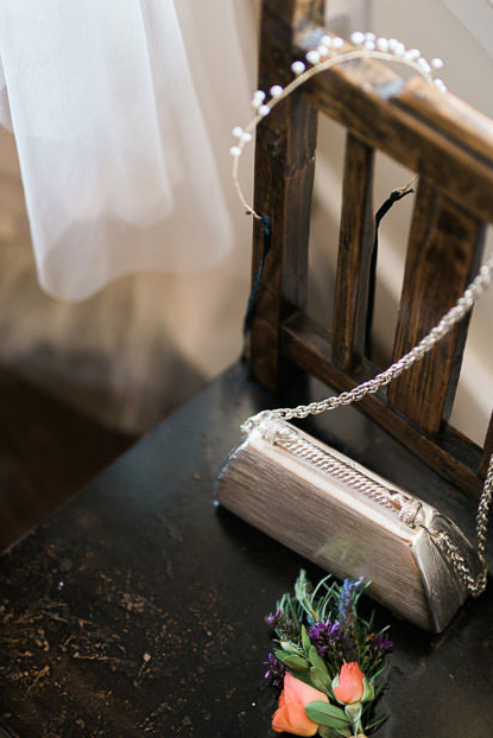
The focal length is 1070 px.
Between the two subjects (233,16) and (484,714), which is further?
(233,16)

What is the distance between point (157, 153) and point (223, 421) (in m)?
0.26

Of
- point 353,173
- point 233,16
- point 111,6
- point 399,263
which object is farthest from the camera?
point 399,263

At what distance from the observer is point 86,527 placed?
2.88 ft

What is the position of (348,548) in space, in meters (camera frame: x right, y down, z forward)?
(0.07, 0.13, 0.77)

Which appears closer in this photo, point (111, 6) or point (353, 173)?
point (353, 173)

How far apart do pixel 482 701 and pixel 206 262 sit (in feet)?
1.77

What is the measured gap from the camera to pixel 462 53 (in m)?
0.89

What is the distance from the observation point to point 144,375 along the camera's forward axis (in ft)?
4.54

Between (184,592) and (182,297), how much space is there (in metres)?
0.51

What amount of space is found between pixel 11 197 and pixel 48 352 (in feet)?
0.83

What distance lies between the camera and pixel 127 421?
142 centimetres

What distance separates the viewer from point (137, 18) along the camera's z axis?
84 cm

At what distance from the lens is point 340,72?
646 mm

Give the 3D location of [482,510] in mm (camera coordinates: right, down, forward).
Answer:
(169, 101, 759)

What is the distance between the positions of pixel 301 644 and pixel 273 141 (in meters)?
0.36

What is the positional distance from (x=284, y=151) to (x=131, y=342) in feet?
2.22

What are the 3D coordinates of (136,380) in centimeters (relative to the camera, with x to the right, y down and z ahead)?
(-14, 1, 140)

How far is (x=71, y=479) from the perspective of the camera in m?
1.40

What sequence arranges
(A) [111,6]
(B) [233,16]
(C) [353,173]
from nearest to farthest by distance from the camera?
(C) [353,173]
(A) [111,6]
(B) [233,16]

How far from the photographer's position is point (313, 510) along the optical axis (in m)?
0.78

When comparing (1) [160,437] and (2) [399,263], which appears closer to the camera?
(1) [160,437]

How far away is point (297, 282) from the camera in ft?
2.75
